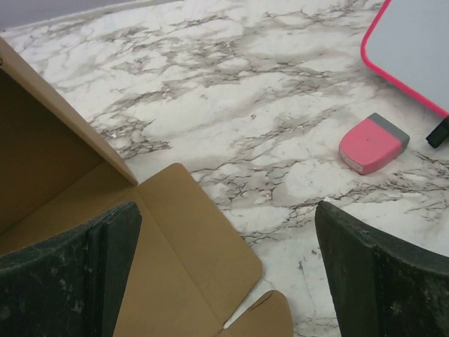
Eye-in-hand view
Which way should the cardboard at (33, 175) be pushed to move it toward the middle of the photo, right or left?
Right
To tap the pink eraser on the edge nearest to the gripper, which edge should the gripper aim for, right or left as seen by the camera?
Left
